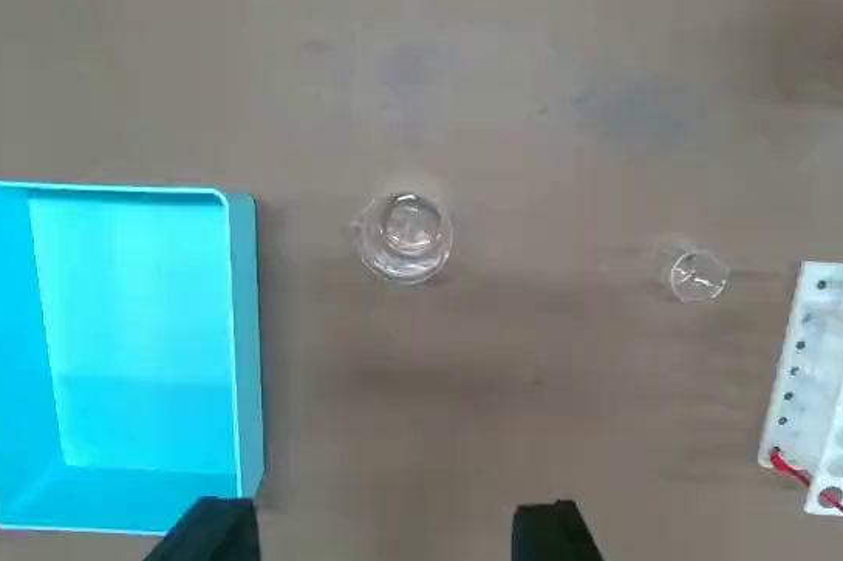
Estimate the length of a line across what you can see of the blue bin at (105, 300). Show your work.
True size ≈ 33.8 cm
Edge pixels: (93, 185), (104, 530)
Size in the image = √((104 − 93)² + (530 − 185)²) = 345 px
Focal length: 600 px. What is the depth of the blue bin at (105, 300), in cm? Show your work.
Distance = focal length × true size ÷ size in the image = 600 × 33.8 ÷ 345 = 58.8 cm
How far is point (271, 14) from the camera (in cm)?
53.3
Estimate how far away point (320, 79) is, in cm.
54.7
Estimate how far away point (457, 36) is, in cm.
53.4
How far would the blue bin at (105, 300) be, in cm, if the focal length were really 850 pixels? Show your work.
Distance = focal length × true size ÷ size in the image = 850 × 33.8 ÷ 345 = 83.3 cm
